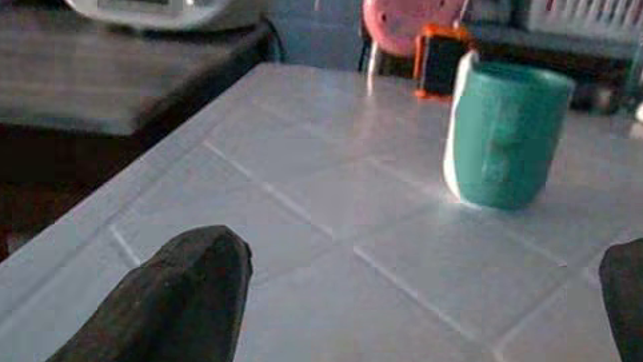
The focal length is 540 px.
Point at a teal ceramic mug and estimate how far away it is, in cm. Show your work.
Pixel: (510, 108)
Edge pixels: (452, 122), (555, 148)
Size in the image = √((555 - 452)² + (148 - 122)²) = 106 px
Real size ≈ 7.2 cm
Depth = focal length × real size / size in the image = 540 × 7.2 / 106 = 36.7 cm
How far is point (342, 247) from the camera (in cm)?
31.8
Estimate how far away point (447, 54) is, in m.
0.668
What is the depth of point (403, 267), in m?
0.306
